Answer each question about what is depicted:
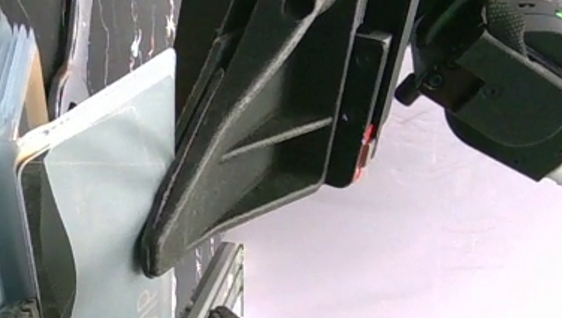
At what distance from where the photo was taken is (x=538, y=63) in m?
0.278

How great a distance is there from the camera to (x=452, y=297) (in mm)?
762

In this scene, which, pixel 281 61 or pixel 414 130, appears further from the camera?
pixel 414 130

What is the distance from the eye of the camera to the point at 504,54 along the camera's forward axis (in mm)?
271

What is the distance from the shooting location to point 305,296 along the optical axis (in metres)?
0.780

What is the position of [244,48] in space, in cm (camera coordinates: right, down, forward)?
(-1.1, -3.0, 18.4)

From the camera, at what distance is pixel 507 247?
29.29 inches

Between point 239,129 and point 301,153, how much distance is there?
0.127 ft

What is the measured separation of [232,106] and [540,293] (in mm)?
657

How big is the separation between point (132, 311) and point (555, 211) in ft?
2.104

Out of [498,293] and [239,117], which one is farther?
[498,293]

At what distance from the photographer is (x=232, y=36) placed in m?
0.187

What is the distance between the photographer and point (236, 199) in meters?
0.202

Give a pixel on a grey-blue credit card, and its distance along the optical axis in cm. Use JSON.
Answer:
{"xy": [108, 203], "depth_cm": 14.5}

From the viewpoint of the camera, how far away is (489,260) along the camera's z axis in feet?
2.455

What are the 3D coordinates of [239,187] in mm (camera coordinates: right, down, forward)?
(-13, 9, 201)

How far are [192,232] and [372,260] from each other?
0.604 meters

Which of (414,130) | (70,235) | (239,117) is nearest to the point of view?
(70,235)
